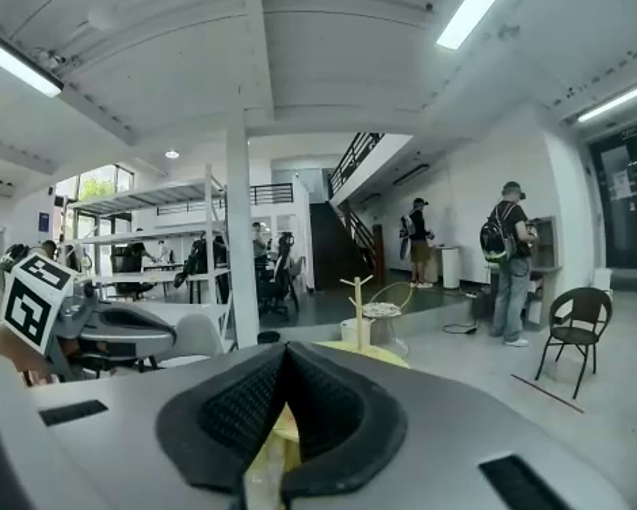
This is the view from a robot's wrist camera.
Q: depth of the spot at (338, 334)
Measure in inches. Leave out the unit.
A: 93.3
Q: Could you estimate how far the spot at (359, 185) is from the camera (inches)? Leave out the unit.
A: 188.6
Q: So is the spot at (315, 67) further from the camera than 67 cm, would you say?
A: yes
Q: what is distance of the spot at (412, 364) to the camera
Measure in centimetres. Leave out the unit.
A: 187.3
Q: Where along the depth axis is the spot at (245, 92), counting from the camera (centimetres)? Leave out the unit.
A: 171.0
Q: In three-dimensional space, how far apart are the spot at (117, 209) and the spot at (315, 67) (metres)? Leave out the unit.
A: 2.826
